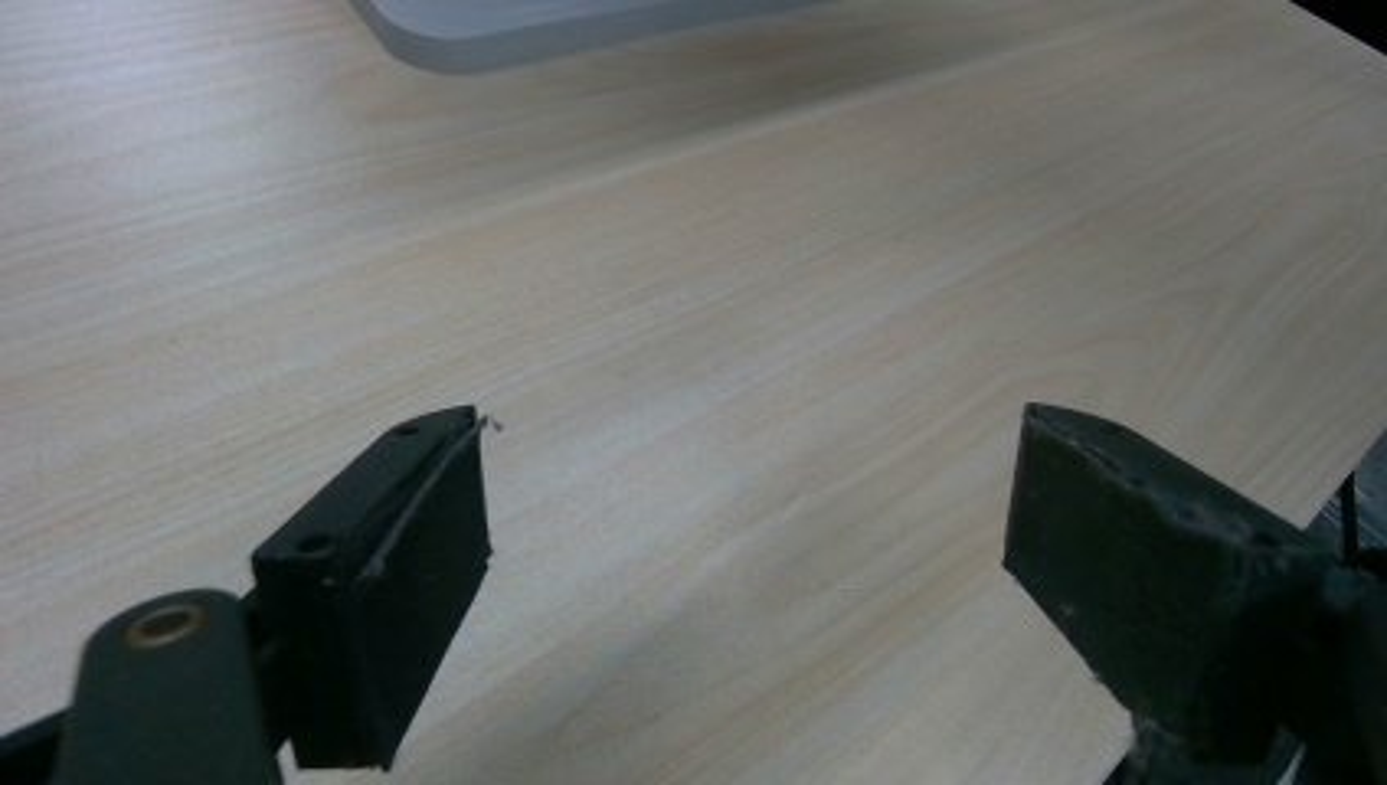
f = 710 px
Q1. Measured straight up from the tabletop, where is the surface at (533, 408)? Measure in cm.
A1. Its height is 0.0 centimetres.

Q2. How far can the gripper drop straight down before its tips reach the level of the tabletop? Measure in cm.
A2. I'd estimate 4.7 centimetres.

